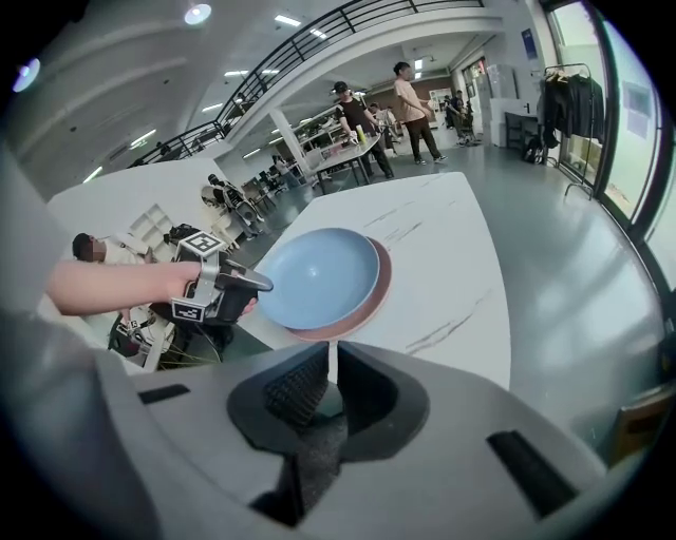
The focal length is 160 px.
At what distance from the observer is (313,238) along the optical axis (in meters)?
0.374

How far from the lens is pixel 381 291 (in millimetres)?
259

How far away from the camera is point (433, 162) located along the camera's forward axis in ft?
7.843

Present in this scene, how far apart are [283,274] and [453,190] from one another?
55.3cm

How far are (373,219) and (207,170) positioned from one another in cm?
453.2

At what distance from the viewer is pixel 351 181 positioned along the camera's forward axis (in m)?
3.074

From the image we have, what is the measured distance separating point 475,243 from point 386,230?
0.715ft

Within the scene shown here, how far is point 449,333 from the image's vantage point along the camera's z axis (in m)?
0.197

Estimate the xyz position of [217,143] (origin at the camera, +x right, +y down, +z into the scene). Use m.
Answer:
(-3.949, -4.051, 3.752)

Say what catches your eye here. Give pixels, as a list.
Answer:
- hall [408, 89]

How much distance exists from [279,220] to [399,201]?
331.3 centimetres

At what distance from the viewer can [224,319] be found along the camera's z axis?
0.249 meters

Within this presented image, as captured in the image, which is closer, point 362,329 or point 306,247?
point 362,329

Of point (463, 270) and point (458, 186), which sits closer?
point (463, 270)

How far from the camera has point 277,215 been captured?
3737 mm

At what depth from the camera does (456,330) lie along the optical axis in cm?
19.5

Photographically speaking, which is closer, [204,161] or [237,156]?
[204,161]

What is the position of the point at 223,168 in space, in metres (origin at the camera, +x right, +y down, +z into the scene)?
(-3.926, -3.409, 4.341)
